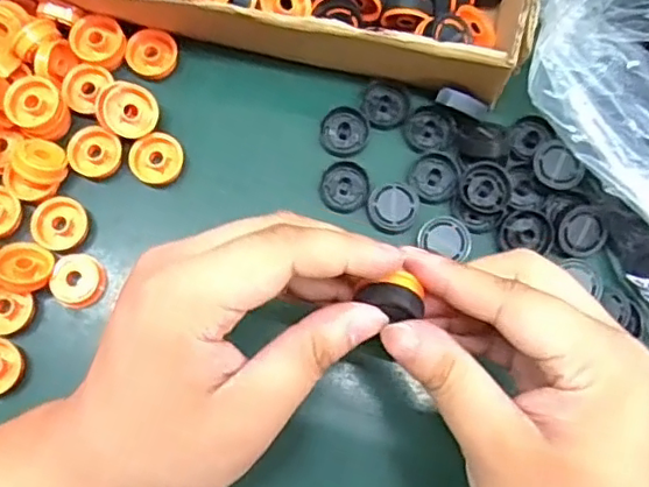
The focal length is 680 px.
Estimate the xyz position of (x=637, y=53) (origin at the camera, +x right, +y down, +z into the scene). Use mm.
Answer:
(145, -88, 315)

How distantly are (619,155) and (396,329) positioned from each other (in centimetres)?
14.5

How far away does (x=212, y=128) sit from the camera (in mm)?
359

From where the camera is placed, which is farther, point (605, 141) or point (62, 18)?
point (62, 18)

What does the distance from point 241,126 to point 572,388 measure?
0.217m

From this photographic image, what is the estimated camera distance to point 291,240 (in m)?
0.216

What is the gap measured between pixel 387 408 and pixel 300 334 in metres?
0.104

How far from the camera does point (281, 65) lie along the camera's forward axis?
35.7 cm

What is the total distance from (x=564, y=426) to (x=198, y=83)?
24.6cm

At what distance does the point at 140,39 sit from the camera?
34.9 centimetres

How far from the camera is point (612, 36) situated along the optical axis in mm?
310

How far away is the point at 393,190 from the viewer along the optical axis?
33.6 cm

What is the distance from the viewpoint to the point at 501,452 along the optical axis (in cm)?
22.5

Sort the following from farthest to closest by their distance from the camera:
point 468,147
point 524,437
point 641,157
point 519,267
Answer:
point 468,147
point 641,157
point 519,267
point 524,437

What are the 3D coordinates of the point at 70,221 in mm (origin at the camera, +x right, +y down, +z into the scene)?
(-123, -10, 329)

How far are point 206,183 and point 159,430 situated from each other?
0.166m

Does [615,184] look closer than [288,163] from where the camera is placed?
Yes

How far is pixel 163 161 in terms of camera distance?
1.112 feet

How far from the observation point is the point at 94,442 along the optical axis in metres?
0.226

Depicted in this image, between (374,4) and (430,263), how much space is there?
15.6 centimetres

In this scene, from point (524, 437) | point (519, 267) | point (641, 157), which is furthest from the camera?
point (641, 157)

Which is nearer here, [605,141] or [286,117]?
[605,141]

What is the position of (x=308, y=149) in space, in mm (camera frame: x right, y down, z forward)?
(-8, -49, 355)
